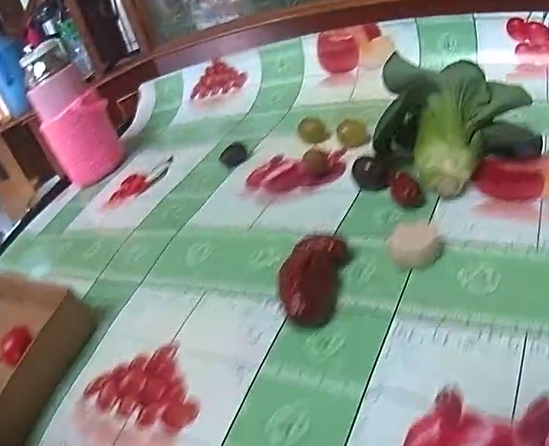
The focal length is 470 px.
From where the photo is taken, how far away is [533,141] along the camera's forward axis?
0.918 ft

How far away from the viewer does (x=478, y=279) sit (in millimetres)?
228

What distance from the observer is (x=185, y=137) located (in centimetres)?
55.1

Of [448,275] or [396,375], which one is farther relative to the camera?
[448,275]

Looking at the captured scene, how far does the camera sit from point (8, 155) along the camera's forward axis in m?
2.00

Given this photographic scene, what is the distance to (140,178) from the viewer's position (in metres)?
0.50

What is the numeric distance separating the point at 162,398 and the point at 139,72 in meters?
1.43

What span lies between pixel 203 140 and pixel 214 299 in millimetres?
271

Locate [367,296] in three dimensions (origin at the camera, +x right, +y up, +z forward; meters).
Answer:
(0.049, -0.039, 0.245)

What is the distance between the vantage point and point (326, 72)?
1.651 ft

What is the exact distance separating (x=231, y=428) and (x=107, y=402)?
0.301 feet

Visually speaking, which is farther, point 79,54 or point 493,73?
point 79,54

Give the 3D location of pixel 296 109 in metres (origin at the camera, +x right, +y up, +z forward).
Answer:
(0.019, 0.122, 0.495)

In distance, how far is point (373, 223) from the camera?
294 mm

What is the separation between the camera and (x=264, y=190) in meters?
0.38

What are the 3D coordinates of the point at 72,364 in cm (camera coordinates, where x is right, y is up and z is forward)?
(-14.2, -8.6, 29.3)

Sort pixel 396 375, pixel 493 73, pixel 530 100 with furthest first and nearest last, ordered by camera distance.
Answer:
1. pixel 493 73
2. pixel 530 100
3. pixel 396 375

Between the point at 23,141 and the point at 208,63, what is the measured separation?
1822 millimetres

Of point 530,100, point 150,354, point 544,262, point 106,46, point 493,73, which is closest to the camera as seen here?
point 544,262

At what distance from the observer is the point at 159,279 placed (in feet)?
1.08

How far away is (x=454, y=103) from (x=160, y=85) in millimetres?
471

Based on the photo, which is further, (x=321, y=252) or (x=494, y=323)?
(x=321, y=252)

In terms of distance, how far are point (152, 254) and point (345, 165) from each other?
0.16 metres
